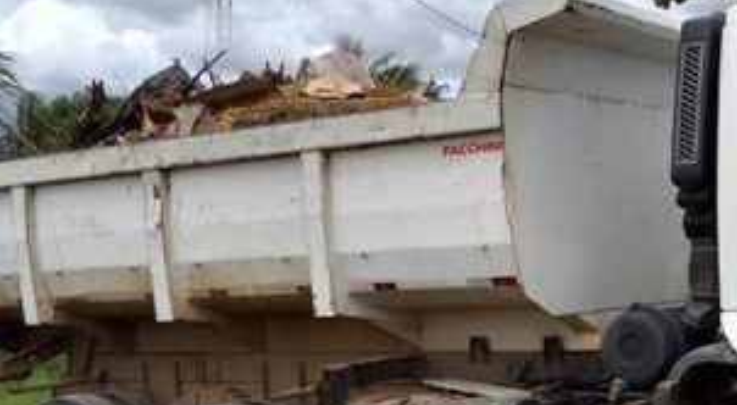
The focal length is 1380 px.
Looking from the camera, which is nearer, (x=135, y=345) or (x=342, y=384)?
(x=342, y=384)

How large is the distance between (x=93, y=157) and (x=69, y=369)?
1.83 meters

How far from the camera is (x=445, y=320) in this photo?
6.76 m

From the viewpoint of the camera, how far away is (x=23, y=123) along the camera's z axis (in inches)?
712

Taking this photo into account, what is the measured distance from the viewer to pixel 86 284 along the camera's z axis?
7.98 metres

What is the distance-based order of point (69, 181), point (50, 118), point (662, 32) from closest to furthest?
1. point (662, 32)
2. point (69, 181)
3. point (50, 118)

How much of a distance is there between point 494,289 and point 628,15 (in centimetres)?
141

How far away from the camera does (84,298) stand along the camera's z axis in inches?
317

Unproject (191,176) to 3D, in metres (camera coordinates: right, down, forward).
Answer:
(-0.91, -0.13, 7.29)

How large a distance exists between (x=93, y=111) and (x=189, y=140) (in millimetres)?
1430

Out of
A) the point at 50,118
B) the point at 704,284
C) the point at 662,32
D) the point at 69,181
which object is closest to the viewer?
the point at 704,284

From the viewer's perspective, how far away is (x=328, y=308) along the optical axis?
22.0 ft

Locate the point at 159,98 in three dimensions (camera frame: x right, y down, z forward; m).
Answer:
(-1.17, -0.58, 7.95)

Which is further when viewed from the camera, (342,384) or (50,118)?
(50,118)

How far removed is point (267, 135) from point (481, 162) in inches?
52.5

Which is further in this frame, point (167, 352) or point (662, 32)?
point (167, 352)

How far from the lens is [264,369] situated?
7.73 m

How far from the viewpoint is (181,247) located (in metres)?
7.38

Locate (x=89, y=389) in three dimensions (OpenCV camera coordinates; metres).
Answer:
(-1.72, 1.16, 8.68)

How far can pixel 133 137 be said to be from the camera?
769cm

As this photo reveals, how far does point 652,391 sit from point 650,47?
185cm

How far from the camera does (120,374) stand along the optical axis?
8589mm

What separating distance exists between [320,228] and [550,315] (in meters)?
1.21
